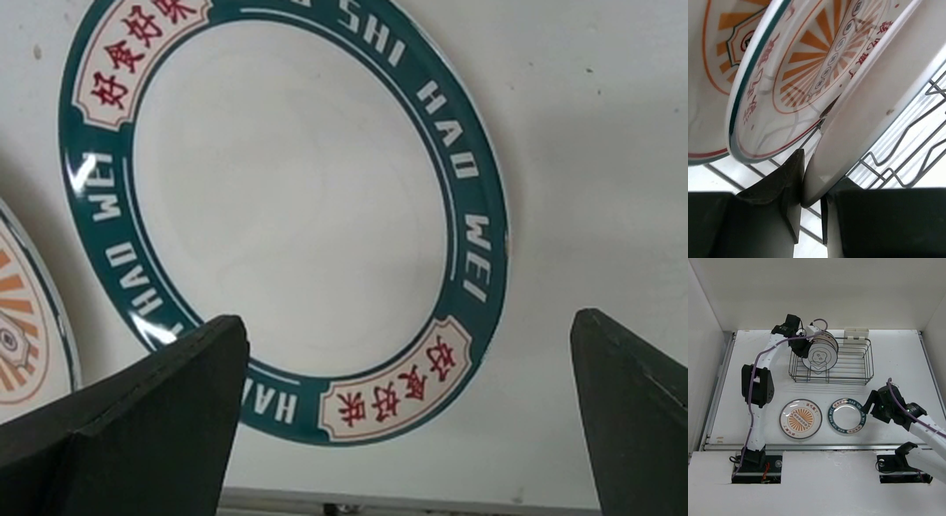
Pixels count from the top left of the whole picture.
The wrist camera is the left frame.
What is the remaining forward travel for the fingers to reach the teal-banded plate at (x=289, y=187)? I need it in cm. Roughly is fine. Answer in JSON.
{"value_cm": 9}
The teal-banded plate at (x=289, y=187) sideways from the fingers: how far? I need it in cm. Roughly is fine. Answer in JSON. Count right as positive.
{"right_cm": -4}
